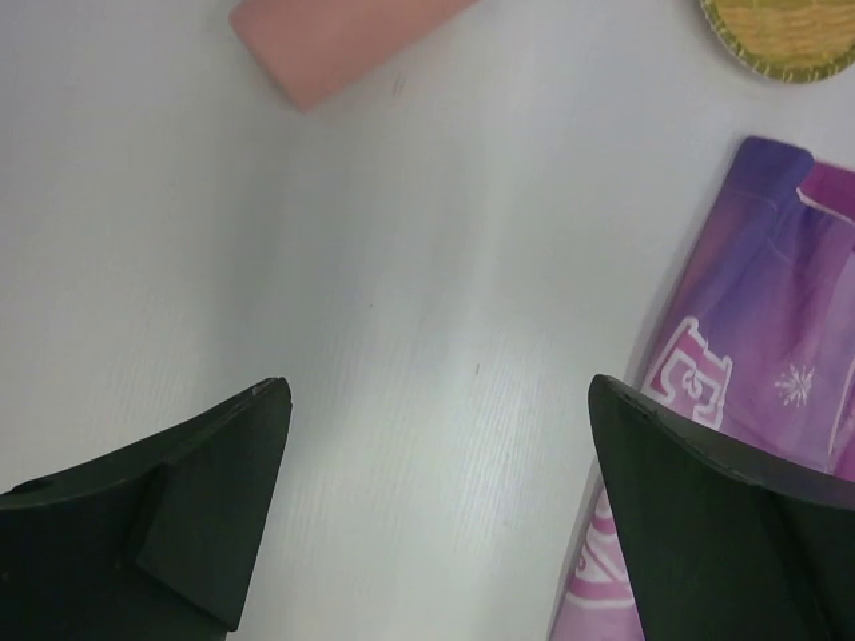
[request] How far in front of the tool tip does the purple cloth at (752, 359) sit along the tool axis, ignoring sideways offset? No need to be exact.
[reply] 16 centimeters forward.
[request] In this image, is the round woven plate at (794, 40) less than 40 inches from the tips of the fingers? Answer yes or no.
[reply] Yes.
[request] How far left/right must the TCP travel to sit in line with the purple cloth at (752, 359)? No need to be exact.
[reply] Best guess: 25 centimeters to the right.
